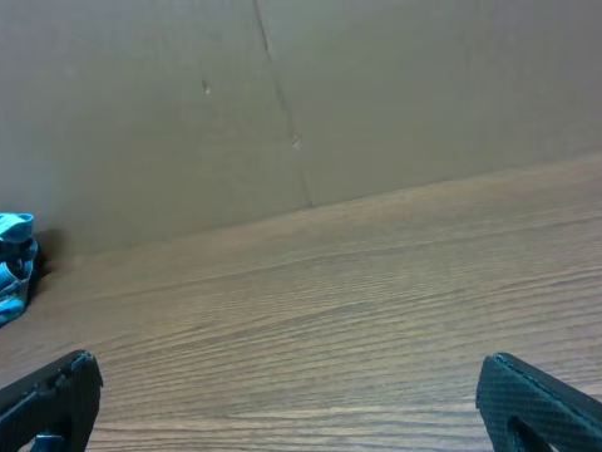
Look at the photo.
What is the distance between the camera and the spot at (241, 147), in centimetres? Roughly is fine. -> 61 centimetres
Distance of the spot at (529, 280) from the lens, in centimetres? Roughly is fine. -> 37 centimetres
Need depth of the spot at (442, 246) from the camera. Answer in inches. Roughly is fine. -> 18 inches
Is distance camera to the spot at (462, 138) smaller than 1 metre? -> Yep
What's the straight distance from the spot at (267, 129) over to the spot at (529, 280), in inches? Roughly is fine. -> 15 inches
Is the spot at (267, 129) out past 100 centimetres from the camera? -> Nope
